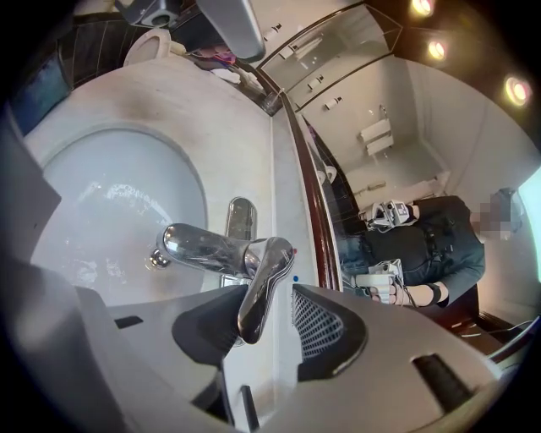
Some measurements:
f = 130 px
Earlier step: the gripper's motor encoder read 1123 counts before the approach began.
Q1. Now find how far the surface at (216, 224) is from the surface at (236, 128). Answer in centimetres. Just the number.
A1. 31.9

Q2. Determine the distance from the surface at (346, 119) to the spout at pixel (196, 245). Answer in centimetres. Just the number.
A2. 161.3

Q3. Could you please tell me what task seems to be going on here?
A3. Operating a bathroom faucet

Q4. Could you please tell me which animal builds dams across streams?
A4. The beaver

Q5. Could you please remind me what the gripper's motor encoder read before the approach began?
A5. The gripper's motor encoder read 1123 counts.

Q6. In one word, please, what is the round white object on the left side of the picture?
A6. Sink

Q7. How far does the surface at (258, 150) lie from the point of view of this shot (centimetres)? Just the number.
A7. 38.5

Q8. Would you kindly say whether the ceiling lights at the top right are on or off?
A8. The ceiling lights are on.

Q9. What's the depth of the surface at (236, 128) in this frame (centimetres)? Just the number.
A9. 34.3

